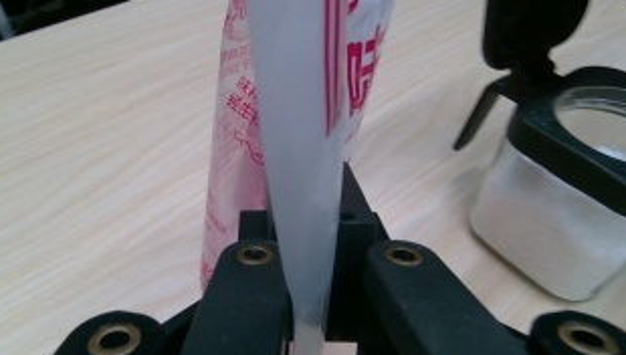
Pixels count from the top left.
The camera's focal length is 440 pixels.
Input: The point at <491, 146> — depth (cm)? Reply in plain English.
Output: Roughly 30.8 cm from the viewpoint.
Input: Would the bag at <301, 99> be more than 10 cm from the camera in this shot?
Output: no
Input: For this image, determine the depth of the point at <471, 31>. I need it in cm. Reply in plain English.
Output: Approximately 42.7 cm.
